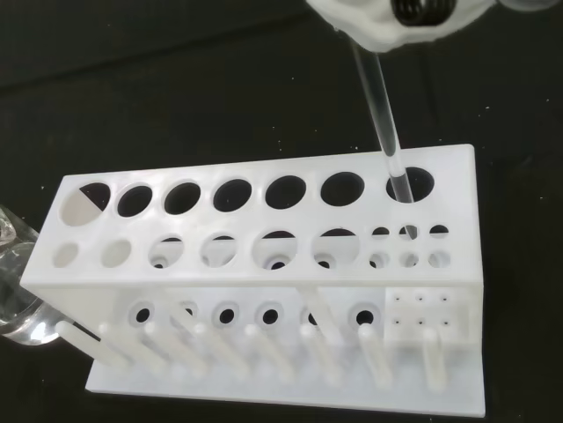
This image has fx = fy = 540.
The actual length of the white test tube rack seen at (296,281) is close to 9.0 in.
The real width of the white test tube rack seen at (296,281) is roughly 5.3 in.
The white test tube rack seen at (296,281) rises 3.7 in from the table.
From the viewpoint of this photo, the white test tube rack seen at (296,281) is 9.4 in away.
